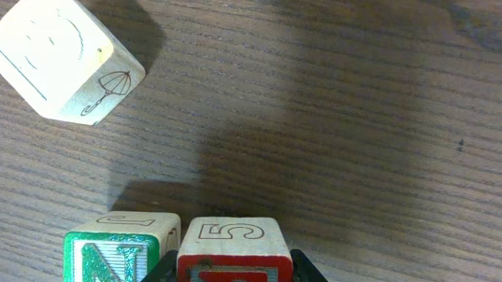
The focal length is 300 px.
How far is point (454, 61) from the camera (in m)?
0.110
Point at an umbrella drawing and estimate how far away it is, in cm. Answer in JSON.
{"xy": [115, 81], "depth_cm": 10.0}
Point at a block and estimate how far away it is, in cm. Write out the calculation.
Pixel: (54, 52)
Edges: (24, 97), (99, 22)
Size in pixels = sqrt((99 - 24)^2 + (97 - 22)^2) = 106 px
Actual size: about 3.1 cm
Distance from the camera = focal length * actual size / size in pixels = 300 * 3.1 / 106 = 8.8 cm
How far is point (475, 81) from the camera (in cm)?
11.0
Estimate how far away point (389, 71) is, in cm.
11.2
